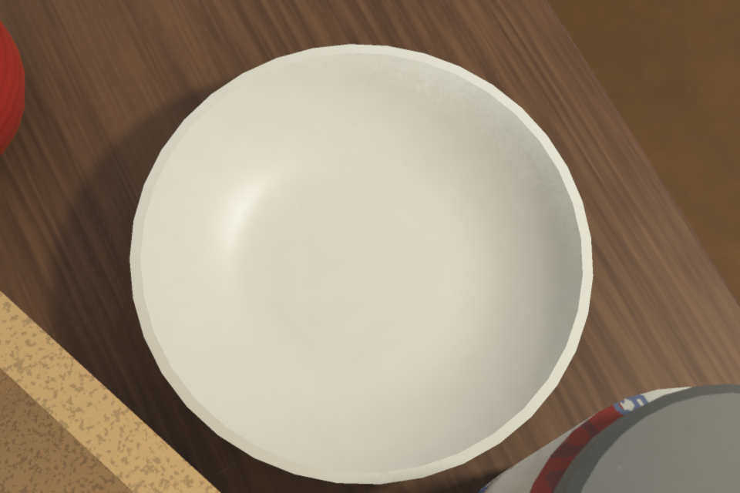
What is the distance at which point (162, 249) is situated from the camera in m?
0.30

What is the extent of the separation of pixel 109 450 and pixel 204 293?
0.282ft

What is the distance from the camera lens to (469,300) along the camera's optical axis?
0.32 meters

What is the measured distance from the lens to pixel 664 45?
106.1cm

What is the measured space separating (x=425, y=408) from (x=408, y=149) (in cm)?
8.4

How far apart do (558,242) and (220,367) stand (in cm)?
10.7

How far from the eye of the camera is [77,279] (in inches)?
12.51

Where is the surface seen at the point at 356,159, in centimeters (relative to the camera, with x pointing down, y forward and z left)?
(-2.8, 33.1, 0.4)

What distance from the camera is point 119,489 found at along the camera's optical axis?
295mm

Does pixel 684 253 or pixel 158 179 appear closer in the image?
pixel 158 179

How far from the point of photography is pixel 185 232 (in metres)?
0.31

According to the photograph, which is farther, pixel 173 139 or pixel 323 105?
pixel 323 105

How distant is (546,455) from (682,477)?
0.110 ft

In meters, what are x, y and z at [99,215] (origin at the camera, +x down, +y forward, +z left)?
(-0.010, 0.325, 0.085)

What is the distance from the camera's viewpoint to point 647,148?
1022 millimetres

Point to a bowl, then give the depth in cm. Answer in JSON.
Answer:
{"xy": [361, 264], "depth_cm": 32.0}

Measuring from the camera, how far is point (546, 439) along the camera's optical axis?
1.017 ft
